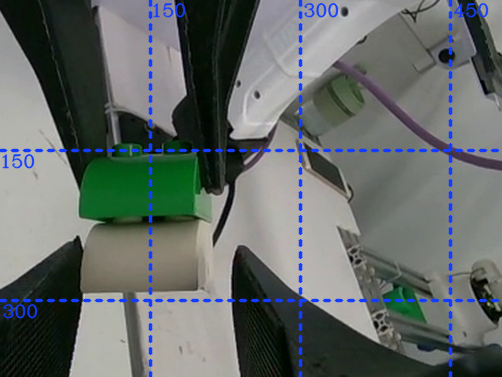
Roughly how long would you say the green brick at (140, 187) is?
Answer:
about 3.2 centimeters
